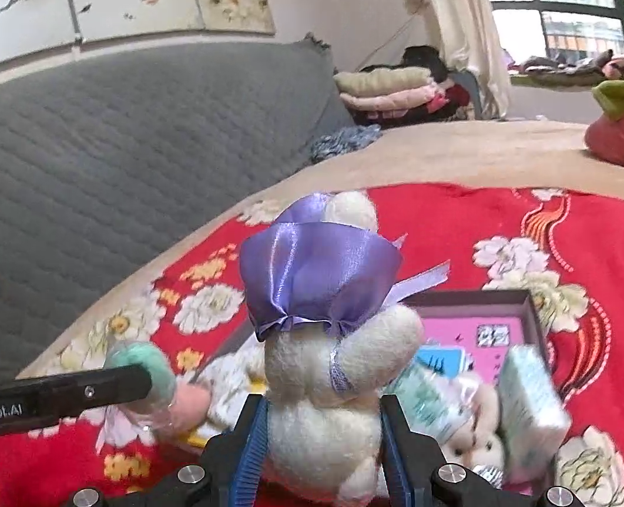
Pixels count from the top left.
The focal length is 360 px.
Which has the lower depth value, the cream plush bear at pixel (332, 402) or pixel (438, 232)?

The cream plush bear at pixel (332, 402), by the look of it.

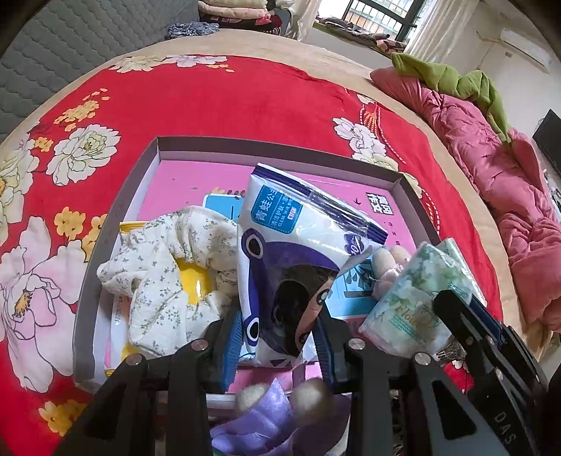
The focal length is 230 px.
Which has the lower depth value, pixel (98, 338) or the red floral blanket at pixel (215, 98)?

Pixel (98, 338), by the look of it.

